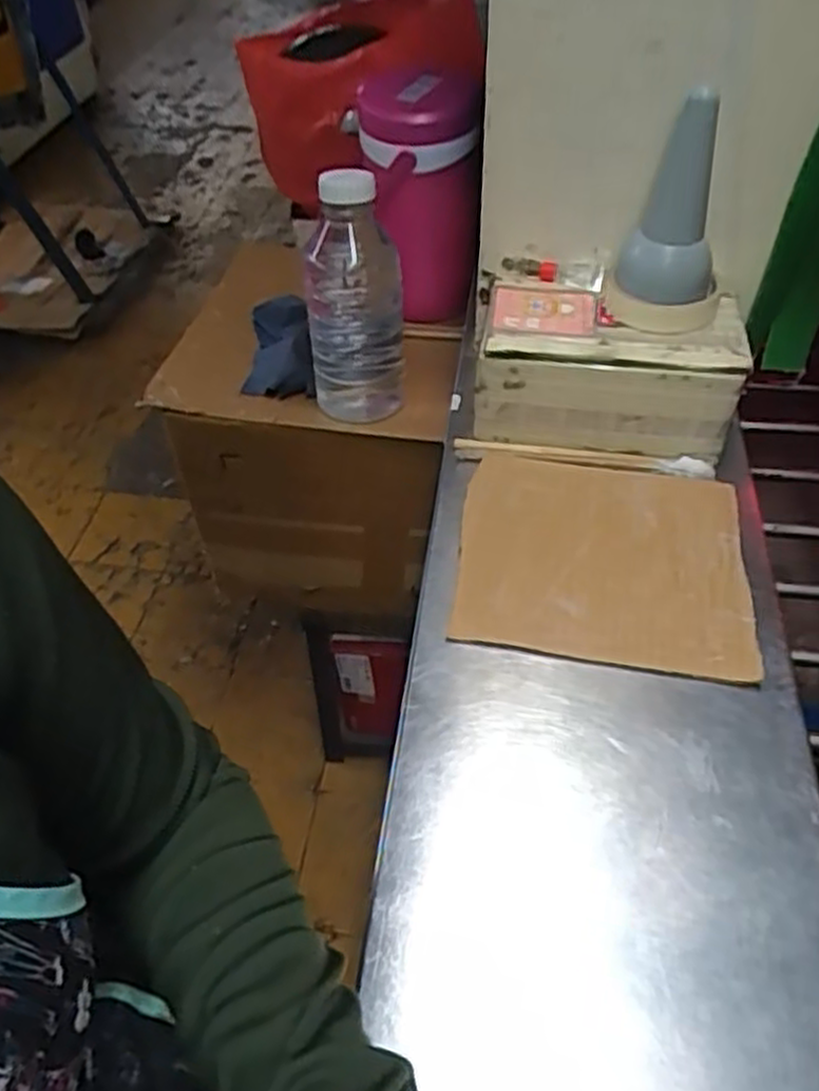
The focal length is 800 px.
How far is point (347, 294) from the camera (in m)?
0.701
